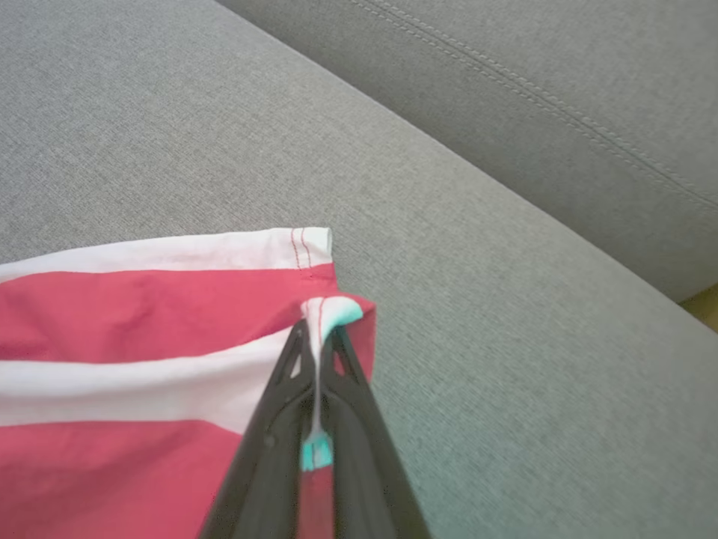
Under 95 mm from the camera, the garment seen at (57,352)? no
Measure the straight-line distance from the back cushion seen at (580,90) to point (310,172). around 217 mm
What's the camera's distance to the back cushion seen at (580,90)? around 290 mm
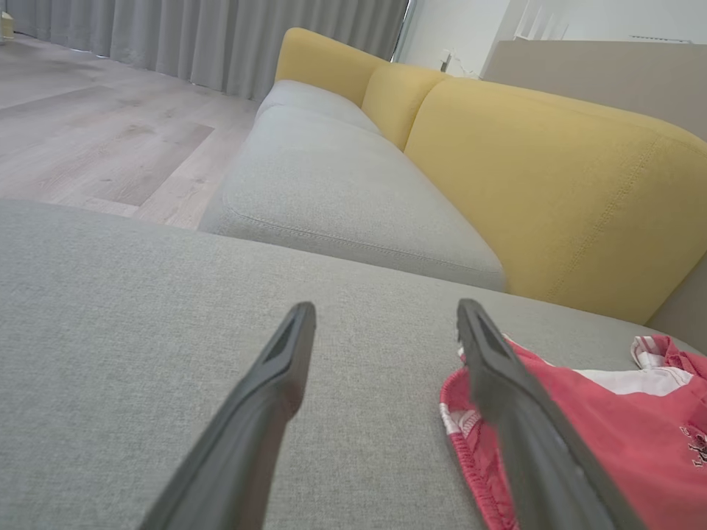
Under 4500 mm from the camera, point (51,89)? yes
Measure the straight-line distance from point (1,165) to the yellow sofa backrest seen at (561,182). around 1532 mm
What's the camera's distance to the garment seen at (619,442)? around 216 mm
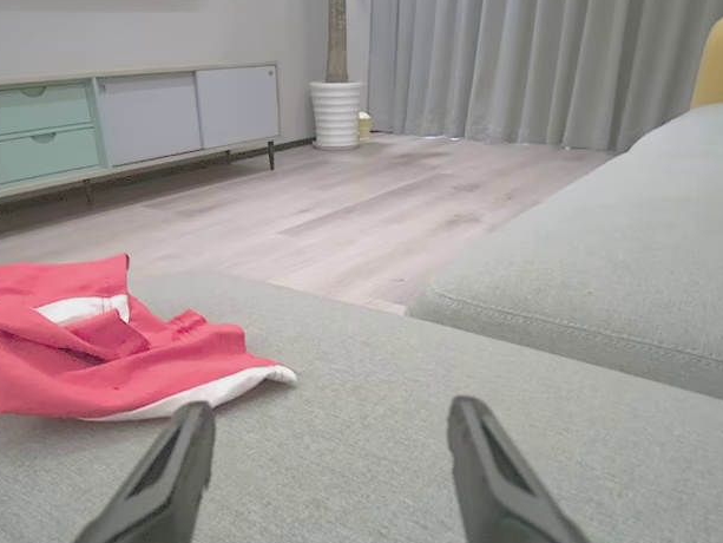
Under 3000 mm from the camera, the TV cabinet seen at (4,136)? yes
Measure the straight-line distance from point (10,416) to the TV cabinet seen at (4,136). around 1983 mm
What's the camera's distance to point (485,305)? around 603 mm
